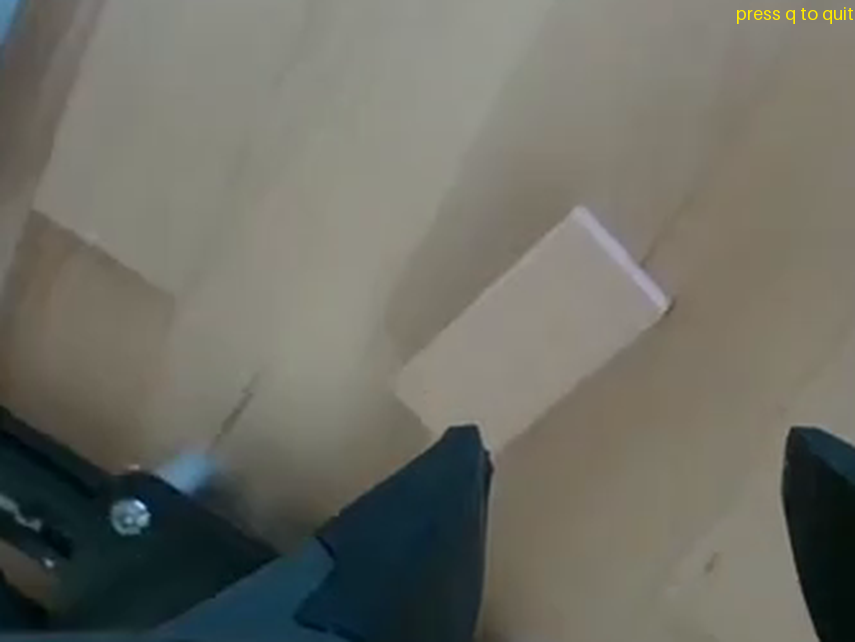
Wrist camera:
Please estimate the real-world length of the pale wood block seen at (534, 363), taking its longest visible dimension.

~6.5 centimetres.

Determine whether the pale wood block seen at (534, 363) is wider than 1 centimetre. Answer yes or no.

Yes.

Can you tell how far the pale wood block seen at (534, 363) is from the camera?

~19.7 centimetres.

